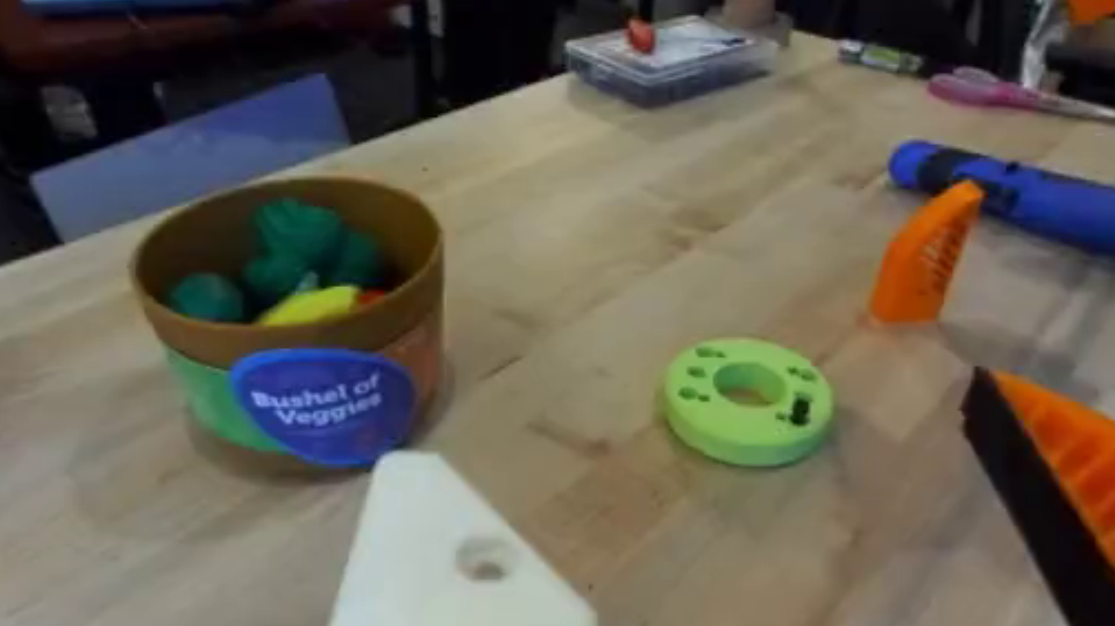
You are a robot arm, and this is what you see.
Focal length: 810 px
**Question:** Ignore everything else; how wide is the small orange wedge seen at (927,251), in inches? Use a full sentence.
**Answer:** The true width of the small orange wedge seen at (927,251) is 1.7 inches.

**Question:** What is the true length of the small orange wedge seen at (927,251), not its size in pixels, in inches? Use a full sentence.
**Answer:** The longest measurement of the small orange wedge seen at (927,251) is around 3.4 inches.

**Question:** Which has the larger distance to the camera, the blue screwdriver seen at (1031,198) or the bucket seen at (287,380)? Use a full sentence.
**Answer:** For the blue screwdriver seen at (1031,198) versus the bucket seen at (287,380), the deeper object is the blue screwdriver.

**Question:** For this image, determine the depth of the small orange wedge seen at (927,251). (Unit: inches) Use a full sentence.
**Answer:** The estimated depth of the small orange wedge seen at (927,251) from the camera is 19.0 inches.

